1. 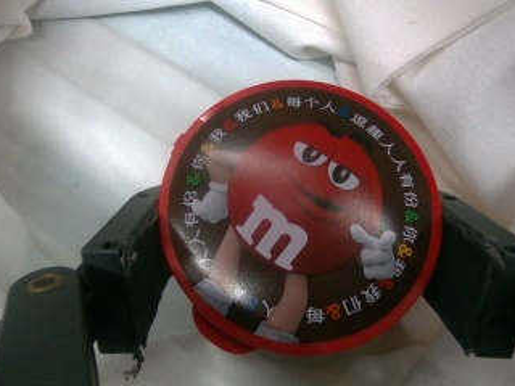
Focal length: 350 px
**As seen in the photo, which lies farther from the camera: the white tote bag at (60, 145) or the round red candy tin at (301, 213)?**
white tote bag

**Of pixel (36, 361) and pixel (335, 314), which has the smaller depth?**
pixel (36, 361)

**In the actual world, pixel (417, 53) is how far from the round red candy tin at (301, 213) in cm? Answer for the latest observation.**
7.6

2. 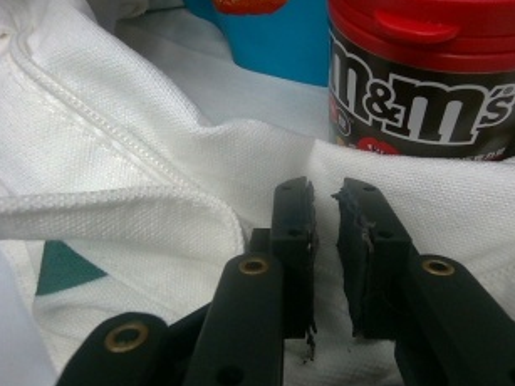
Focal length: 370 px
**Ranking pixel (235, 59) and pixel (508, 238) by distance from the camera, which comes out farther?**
pixel (235, 59)

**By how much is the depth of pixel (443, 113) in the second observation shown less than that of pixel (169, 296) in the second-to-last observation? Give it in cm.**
4.7

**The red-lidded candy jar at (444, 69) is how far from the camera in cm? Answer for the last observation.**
7.4

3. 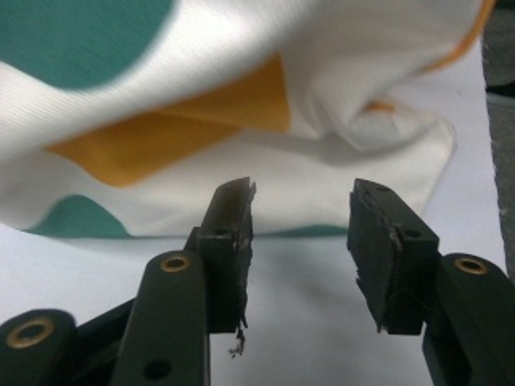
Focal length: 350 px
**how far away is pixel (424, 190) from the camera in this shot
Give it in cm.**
17.3

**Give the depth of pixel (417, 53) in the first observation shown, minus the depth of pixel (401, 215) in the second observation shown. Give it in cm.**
3.1

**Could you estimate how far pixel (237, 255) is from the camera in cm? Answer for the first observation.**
8.0

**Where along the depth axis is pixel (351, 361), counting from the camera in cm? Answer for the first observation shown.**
11.6

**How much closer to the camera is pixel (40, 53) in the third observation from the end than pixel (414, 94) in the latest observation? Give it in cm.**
4.7

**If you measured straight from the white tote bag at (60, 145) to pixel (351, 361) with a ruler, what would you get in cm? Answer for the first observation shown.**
15.4

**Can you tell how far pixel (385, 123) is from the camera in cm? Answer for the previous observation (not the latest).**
9.5

